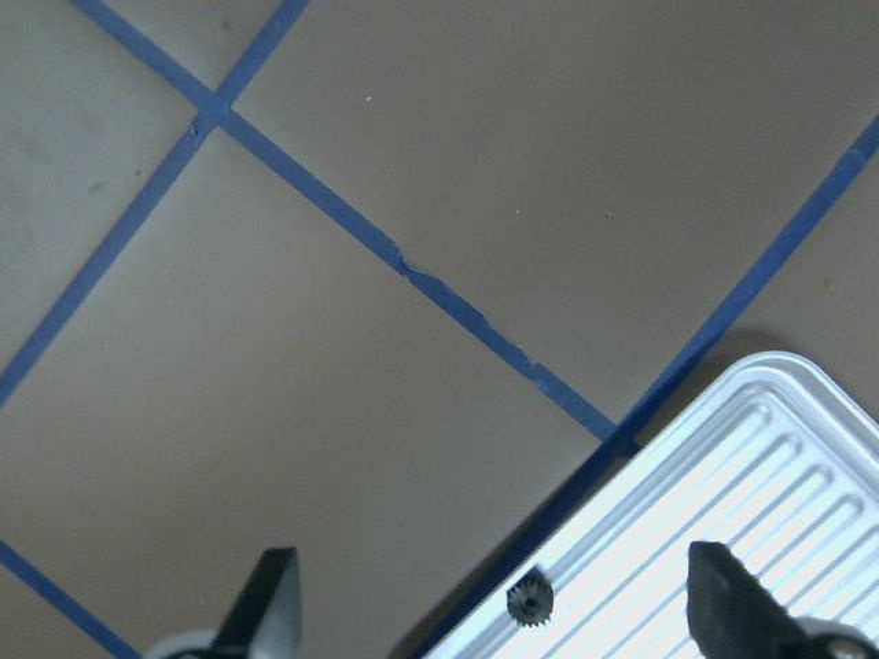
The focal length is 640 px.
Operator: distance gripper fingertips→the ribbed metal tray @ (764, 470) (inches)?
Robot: 7.4 in.
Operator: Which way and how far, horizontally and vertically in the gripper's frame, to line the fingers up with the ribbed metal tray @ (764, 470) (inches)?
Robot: Right by 5.3 in; down by 0.8 in.
